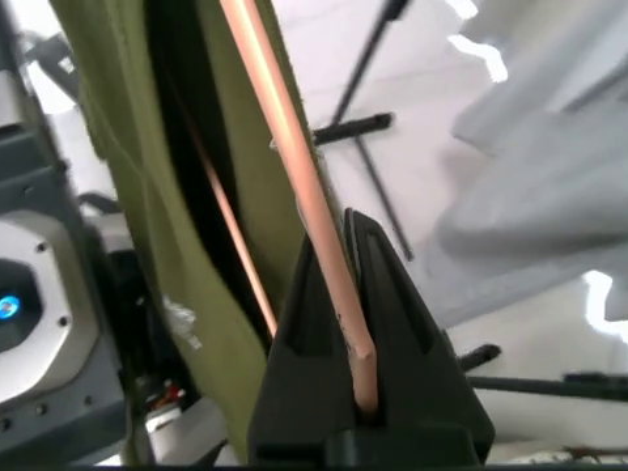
What is the distance between the camera and pixel (540, 33) in cm?
Answer: ~123.4cm
How far from pixel (445, 132) is pixel (111, 404) in cm?
Answer: ~125.3cm
Which is closer: pixel (412, 187), pixel (606, 49)?
Answer: pixel (606, 49)
What distance is pixel (111, 404) from the camera at in cm?
Answer: ~30.5cm
